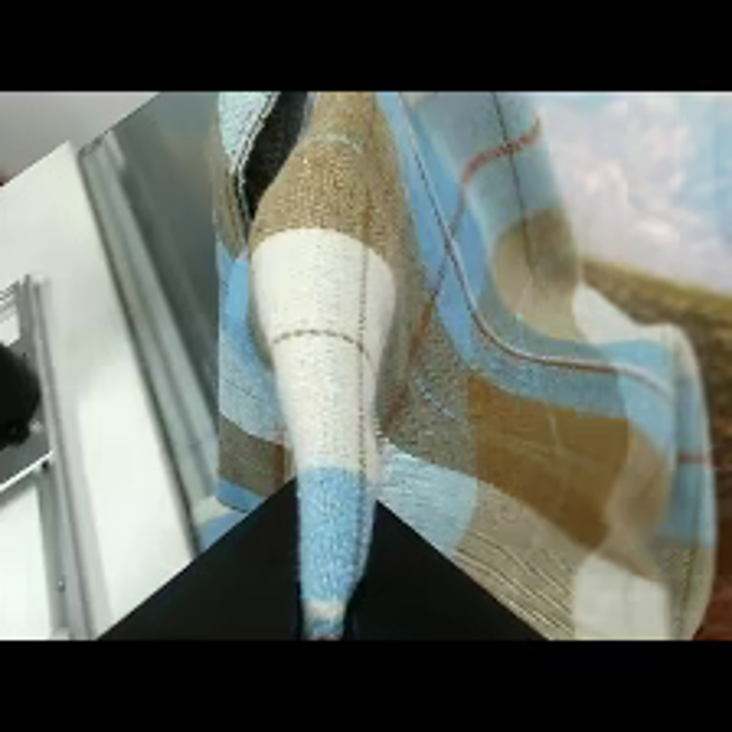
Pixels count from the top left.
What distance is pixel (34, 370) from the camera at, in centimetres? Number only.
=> 69.2
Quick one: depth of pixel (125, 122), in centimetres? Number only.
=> 105.9
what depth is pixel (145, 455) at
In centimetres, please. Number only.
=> 57.9
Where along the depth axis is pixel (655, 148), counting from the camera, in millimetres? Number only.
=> 647
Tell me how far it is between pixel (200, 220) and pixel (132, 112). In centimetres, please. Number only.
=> 39.5
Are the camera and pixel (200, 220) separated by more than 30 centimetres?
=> Yep
